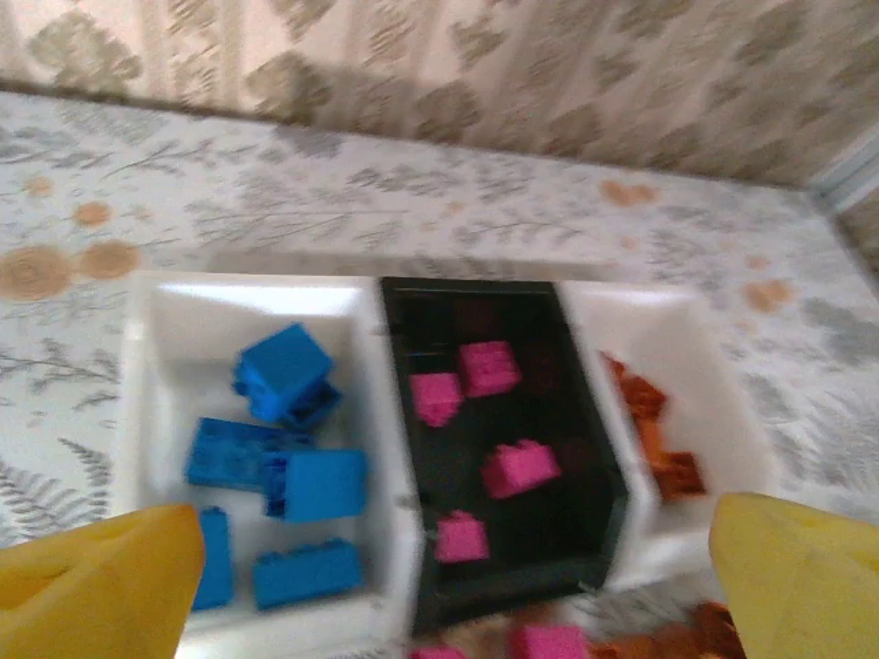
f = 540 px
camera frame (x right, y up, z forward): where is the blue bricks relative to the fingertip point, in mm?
(-83, 11, 181)
